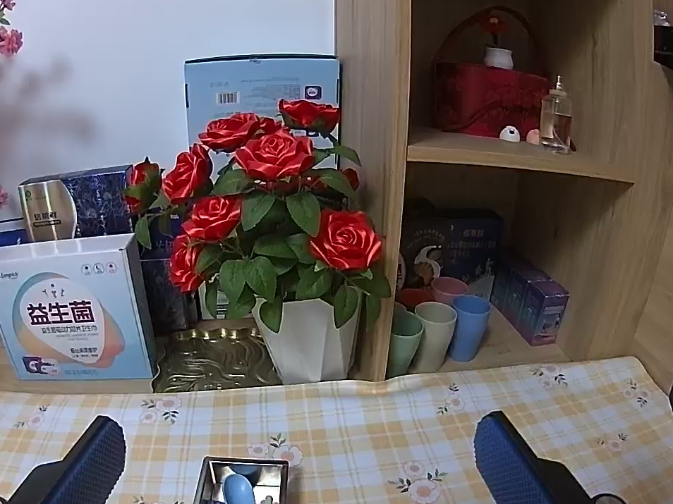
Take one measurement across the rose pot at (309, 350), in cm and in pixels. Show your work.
Physical size ≈ 13.0 cm
Opposite edges: (266, 343), (356, 338)
Size in the image = √((356 - 266)² + (343 - 338)²) = 90 px
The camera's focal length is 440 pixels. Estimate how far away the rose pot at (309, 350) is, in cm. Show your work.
Depth = focal length × physical size / size in the image = 440 × 13.0 / 90 = 63.6 cm
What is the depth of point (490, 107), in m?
0.644
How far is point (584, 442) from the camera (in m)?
0.497
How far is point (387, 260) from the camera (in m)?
0.533
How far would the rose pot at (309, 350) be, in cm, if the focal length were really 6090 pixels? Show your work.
Depth = focal length × physical size / size in the image = 6090 × 13.0 / 90 = 879.7 cm
